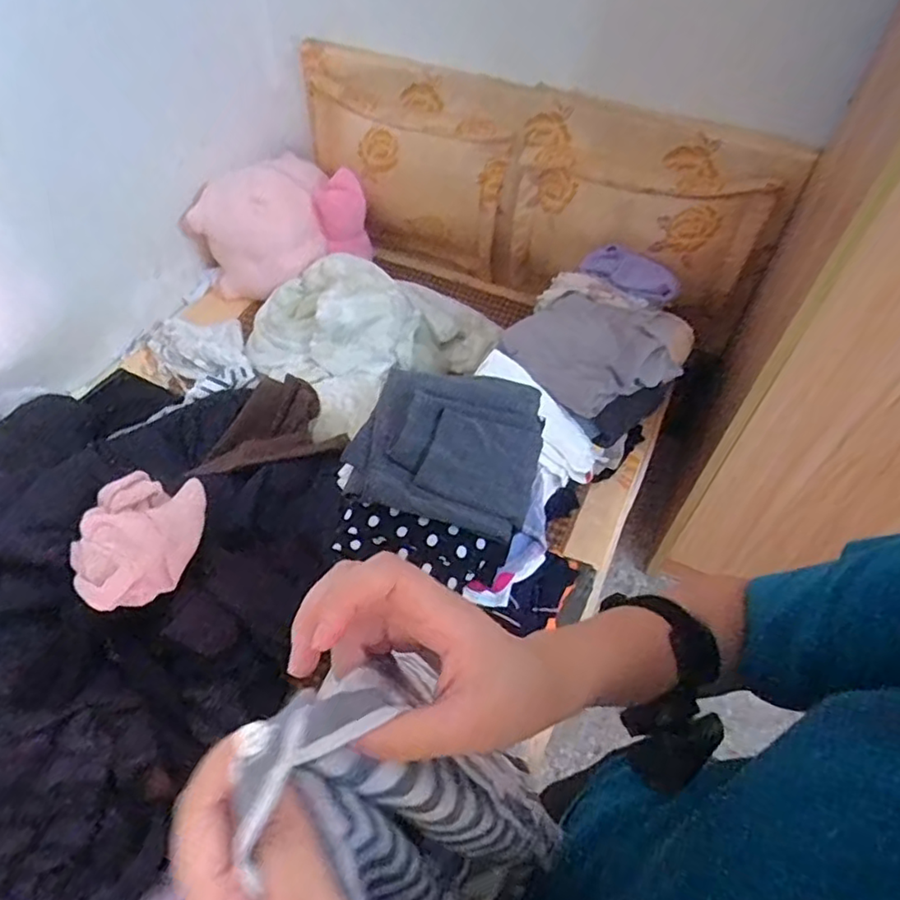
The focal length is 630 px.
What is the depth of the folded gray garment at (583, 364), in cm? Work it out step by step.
Edge pixels: (497, 346), (692, 346)
Actual span: about 35.7 cm
Span in the image = 692 - 497 = 195 px
Depth = focal length * actual span / span in the image = 630 * 35.7 / 195 = 115.3 cm
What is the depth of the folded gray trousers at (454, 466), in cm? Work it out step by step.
Edge pixels: (344, 450), (530, 505)
Actual span: about 26.2 cm
Span in the image = sqrt((530 - 344)^2 + (505 - 450)^2) = 194 px
Depth = focal length * actual span / span in the image = 630 * 26.2 / 194 = 85.1 cm
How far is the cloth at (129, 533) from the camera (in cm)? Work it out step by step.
Edge pixels: (137, 471), (137, 607)
Actual span: about 19.3 cm
Span in the image = 607 - 471 = 136 px
Depth = focal length * actual span / span in the image = 630 * 19.3 / 136 = 89.4 cm
